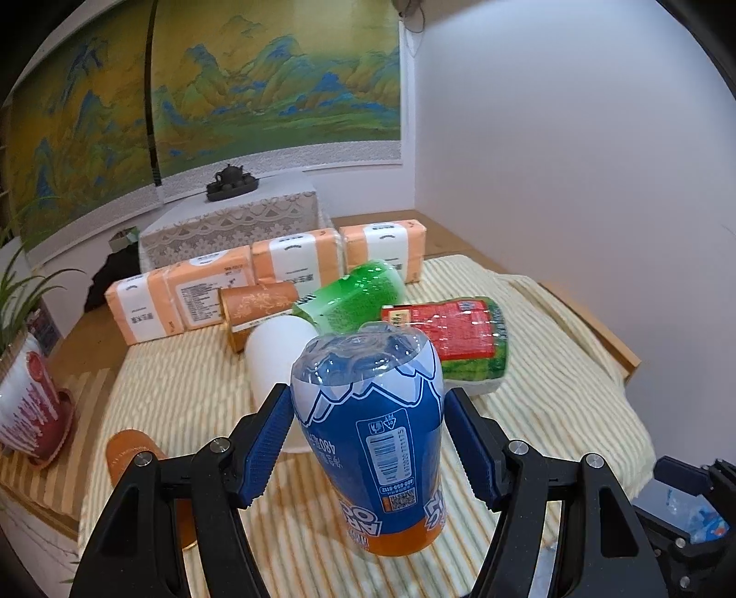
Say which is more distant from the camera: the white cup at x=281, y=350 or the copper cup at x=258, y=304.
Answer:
the copper cup
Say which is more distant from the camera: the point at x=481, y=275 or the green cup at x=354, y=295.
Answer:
the point at x=481, y=275
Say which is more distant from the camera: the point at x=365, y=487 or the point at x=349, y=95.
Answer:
the point at x=349, y=95
